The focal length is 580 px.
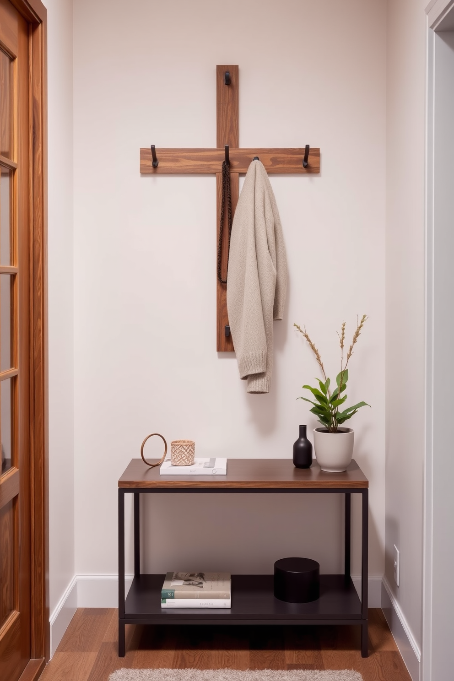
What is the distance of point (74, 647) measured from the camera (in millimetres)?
2096

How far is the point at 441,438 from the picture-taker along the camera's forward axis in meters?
1.74

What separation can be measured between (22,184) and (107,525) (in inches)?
54.5

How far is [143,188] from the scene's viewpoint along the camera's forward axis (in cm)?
239

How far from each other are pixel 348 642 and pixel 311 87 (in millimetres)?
2145

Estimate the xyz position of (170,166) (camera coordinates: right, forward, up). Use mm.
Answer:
(-227, 2357, 702)

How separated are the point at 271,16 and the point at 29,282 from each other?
1452 millimetres

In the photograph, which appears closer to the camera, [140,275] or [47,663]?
[47,663]

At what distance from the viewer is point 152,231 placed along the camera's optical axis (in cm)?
239

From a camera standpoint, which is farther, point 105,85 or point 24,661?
point 105,85

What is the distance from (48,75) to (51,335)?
91cm

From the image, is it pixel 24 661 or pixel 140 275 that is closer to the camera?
pixel 24 661

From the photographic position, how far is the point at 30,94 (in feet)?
6.34

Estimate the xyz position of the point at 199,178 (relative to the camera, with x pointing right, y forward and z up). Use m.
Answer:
(-0.11, 2.38, 0.66)

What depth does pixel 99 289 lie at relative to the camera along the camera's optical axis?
7.88ft

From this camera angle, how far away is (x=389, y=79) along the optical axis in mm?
2307

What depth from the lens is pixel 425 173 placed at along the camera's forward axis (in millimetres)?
1779

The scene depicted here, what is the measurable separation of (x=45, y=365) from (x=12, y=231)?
47 cm

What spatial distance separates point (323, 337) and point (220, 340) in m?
0.43

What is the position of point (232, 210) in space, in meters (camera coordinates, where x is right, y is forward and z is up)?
(0.02, 2.35, 0.53)

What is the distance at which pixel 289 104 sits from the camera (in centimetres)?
236
